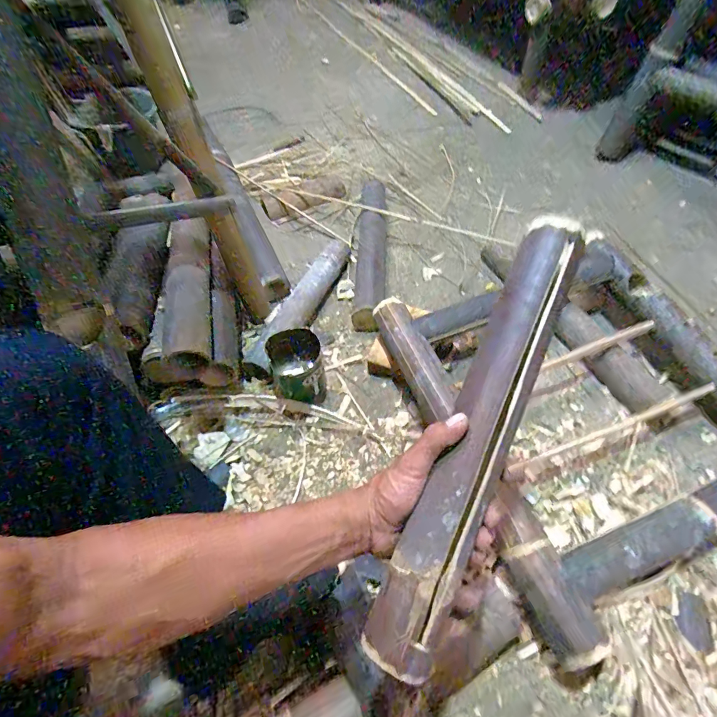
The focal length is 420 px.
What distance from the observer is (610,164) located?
1.241 metres

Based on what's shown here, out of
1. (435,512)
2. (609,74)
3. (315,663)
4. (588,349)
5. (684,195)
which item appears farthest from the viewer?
(609,74)

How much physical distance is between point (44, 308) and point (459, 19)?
4.713 ft

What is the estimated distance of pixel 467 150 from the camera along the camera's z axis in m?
1.274

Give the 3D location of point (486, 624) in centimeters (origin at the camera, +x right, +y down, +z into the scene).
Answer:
(16.0, 33.3, 52.4)

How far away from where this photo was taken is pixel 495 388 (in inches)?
14.21

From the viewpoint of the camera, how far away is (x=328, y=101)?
152.8cm

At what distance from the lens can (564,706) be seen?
0.510 m

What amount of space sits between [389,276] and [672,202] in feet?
2.605

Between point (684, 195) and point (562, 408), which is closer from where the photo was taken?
point (562, 408)

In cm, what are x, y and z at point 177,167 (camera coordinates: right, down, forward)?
(-26.6, -28.0, 61.4)

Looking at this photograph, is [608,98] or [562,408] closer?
[562,408]

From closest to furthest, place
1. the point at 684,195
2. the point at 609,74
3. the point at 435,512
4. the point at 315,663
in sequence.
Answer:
the point at 435,512, the point at 315,663, the point at 684,195, the point at 609,74

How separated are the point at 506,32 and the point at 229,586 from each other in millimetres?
1605

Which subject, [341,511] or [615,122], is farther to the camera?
[615,122]

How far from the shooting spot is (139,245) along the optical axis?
26.32 inches

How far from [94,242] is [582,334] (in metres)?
0.833

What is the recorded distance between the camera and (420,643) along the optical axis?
1.041ft

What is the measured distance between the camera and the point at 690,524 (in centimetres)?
55.4

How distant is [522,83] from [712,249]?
777mm

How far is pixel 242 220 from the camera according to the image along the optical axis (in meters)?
0.818

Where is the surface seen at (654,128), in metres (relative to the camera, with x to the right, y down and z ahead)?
(0.812, -0.631, 1.151)

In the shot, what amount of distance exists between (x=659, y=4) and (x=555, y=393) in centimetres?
109.1
